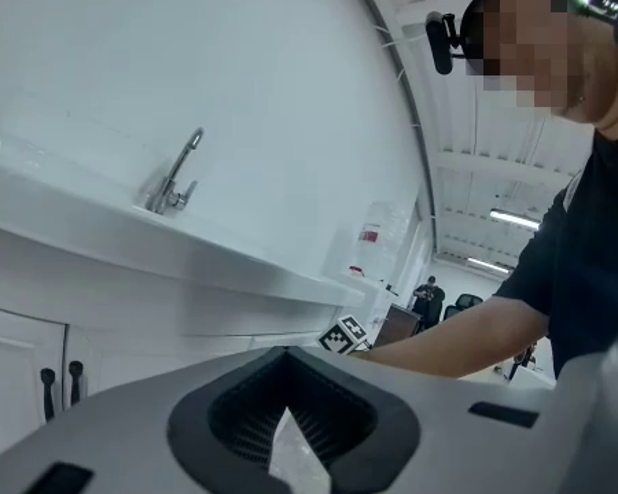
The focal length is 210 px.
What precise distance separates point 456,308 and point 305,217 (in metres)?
2.334

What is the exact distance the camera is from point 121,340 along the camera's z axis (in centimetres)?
17.2

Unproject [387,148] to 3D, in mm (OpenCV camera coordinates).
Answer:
(726, -882, 1738)

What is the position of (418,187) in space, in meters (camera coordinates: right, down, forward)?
(1.626, -0.876, 2.869)

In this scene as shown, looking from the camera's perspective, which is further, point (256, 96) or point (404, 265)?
point (404, 265)

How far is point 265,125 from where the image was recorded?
0.767m

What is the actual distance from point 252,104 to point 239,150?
19.4cm

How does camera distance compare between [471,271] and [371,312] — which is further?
[471,271]

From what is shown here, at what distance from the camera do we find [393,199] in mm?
2130

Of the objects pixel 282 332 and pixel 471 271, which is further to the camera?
pixel 471 271

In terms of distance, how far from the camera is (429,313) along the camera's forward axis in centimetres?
245.1

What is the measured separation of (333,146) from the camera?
1137 mm

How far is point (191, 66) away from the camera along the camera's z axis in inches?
18.73

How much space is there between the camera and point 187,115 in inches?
20.76

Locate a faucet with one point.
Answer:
[176,174]

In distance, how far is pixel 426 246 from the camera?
16.762 feet

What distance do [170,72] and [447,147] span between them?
315.0 cm

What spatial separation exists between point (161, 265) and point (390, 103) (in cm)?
214.6
